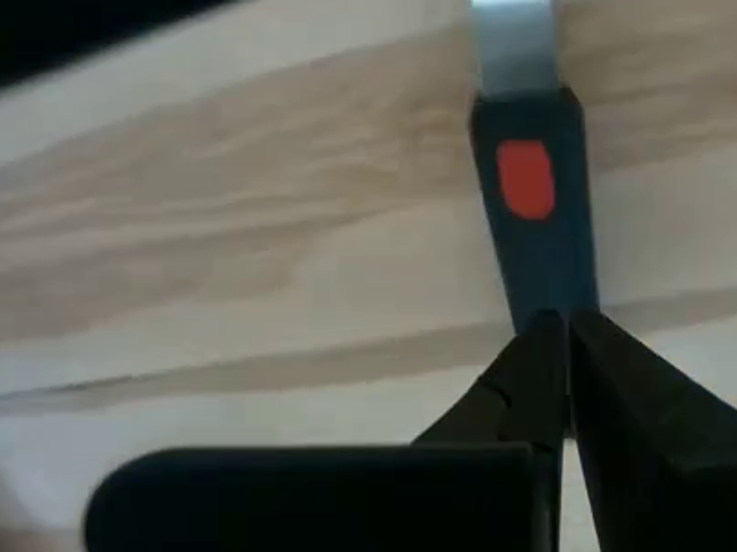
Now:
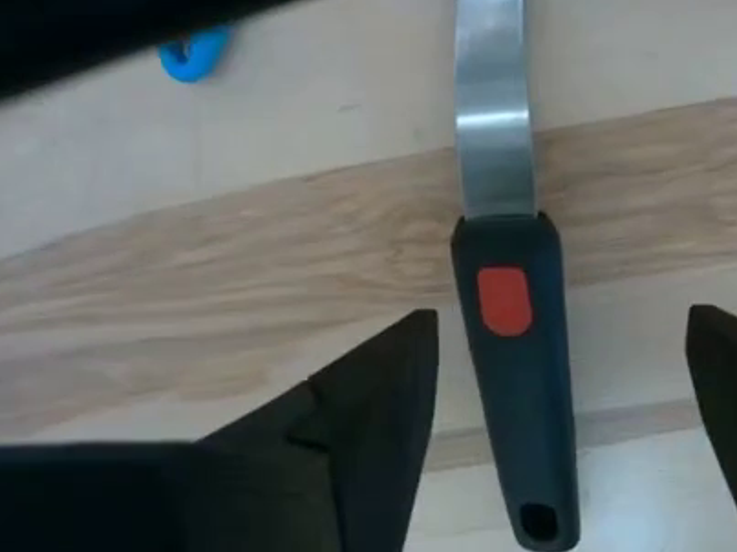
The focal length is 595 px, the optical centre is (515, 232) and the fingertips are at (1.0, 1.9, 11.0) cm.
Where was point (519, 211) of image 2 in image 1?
[540, 86]
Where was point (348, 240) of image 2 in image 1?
[362, 129]
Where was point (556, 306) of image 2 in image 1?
[581, 185]
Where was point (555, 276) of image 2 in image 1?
[578, 153]
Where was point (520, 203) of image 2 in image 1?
[540, 77]
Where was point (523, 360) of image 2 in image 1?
[547, 242]
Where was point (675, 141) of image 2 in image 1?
[710, 7]
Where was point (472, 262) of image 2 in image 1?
[492, 138]
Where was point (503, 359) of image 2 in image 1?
[526, 241]
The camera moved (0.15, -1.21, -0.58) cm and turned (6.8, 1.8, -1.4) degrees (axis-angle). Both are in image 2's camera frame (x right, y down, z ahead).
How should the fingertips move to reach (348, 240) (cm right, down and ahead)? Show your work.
Match in image 1: (362, 129)
Lens distortion: small
Without the rotation = (362, 129) rotated by (-6.8, -1.8, 1.4) degrees = (346, 196)
Parallax in y = 196 − 240 = -44 px
Pixels from centre = 196 − 232 = -36 px
Depth = (focal length × move down − pixels from centre × move ahead) ÷ parallax = (595 × (-1.21) − (-36) × (-0.58)) ÷ (-44) = (-719.95 − 20.88) ÷ (-44) = -740.83 ÷ (-44) = 16.8 cm
Right of the camera = (x − centre x) × depth ÷ focal length = (348 − 515) × 16.8 ÷ 595 = -4.7 cm
Down from the camera = (y − centre y) × depth ÷ focal length = (240 − 232) × 16.8 ÷ 595 = 0.2 cm
Offset = (right, down, depth) − fingertips = (-4.7, 0.2, 16.8) − (1.0, 1.9, 11.0) = (-5.7, -1.7, 5.8) cm
Would the fingertips close on that exact spot? no
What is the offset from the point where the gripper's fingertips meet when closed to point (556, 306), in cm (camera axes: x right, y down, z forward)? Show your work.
Match in image 1: (581, 185)
Lens distortion: small
Without the rotation = (581, 185) rotated by (-6.8, -1.8, 1.4) degrees = (562, 257)
Parallax in y = 257 − 306 = -49 px
Pixels from centre = 257 − 232 = 25 px
Depth = (focal length × move down − pixels from centre × move ahead) ÷ parallax = (595 × (-1.21) − 25 × (-0.58)) ÷ (-49) = (-719.95 − (-14.5)) ÷ (-49) = -705.45 ÷ (-49) = 14.4 cm
Right of the camera = (x − centre x) × depth ÷ focal length = (556 − 515) × 14.4 ÷ 595 = 1.0 cm
Down from the camera = (y − centre y) × depth ÷ focal length = (306 − 232) × 14.4 ÷ 595 = 1.8 cm
Offset = (right, down, depth) − fingertips = (1.0, 1.8, 14.4) − (1.0, 1.9, 11.0) = (0.0, -0.1, 3.4) cm
Would the fingertips close on that exact spot? no
